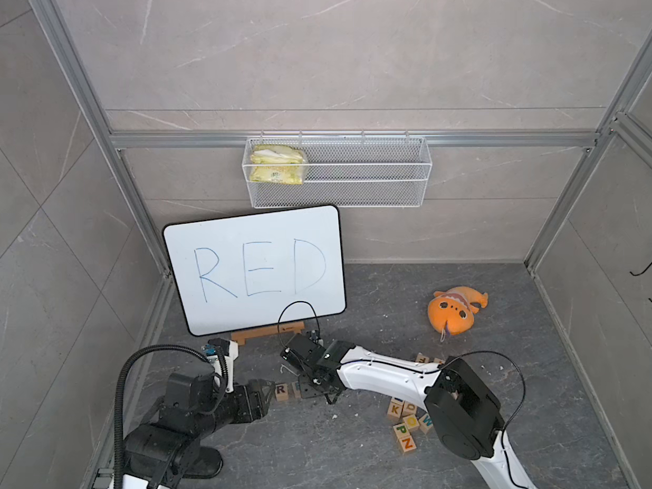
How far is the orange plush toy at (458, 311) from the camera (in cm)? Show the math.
True size ≈ 13.0 cm
Opposite edges: (455, 288), (462, 334)
Size in the image = √((462 − 455)² + (334 − 288)²) = 47 px
Focal length ≈ 380 px
Depth = focal length × true size / size in the image = 380 × 13.0 / 47 = 105.1 cm
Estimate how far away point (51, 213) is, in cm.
76.0
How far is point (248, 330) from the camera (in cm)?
99.5
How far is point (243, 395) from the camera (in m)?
0.636
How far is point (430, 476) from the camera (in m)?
0.831
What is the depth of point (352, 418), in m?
0.911
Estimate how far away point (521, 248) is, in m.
1.237
